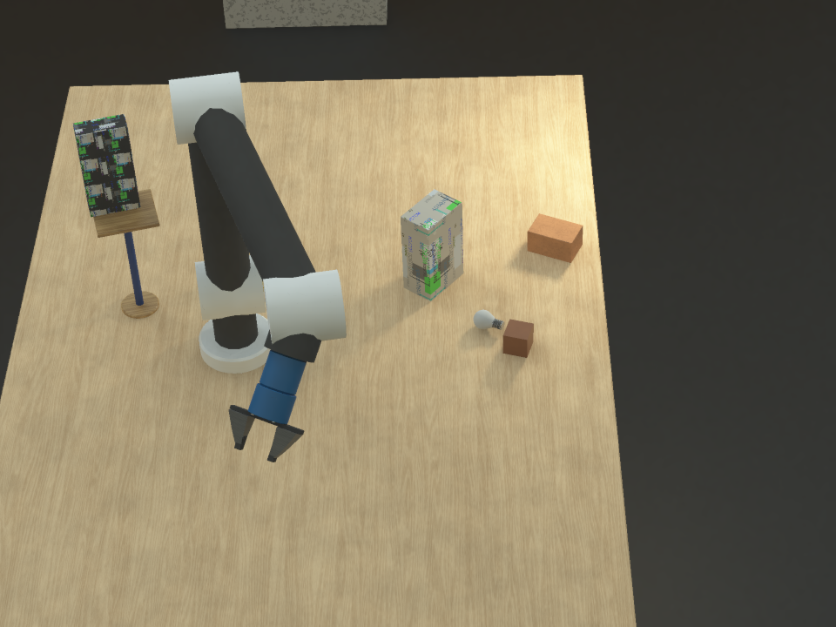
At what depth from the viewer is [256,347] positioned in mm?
3415

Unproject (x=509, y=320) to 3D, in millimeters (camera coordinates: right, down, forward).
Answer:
(159, 11, 3434)

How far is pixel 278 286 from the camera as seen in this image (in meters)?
2.83

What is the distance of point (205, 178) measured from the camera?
312.5cm

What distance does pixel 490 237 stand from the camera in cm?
366.2

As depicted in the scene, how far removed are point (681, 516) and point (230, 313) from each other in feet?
3.83

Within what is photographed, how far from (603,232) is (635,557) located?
3.278 feet

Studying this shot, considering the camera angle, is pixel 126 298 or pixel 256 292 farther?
pixel 126 298

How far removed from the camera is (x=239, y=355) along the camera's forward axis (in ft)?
11.15

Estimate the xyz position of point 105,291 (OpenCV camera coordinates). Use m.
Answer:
(-0.564, -0.040, 3.585)

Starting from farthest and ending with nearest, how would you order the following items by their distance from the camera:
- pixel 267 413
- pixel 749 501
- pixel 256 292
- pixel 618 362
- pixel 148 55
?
pixel 148 55
pixel 618 362
pixel 749 501
pixel 256 292
pixel 267 413

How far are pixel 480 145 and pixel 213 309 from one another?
77.8cm

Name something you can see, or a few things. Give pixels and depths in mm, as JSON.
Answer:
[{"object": "bulb", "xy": [487, 320], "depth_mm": 3458}]

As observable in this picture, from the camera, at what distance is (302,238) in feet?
12.06

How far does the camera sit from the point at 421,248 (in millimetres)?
3467

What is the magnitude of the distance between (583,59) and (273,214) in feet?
7.97

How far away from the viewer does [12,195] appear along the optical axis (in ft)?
15.93

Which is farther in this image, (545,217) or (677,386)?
(677,386)
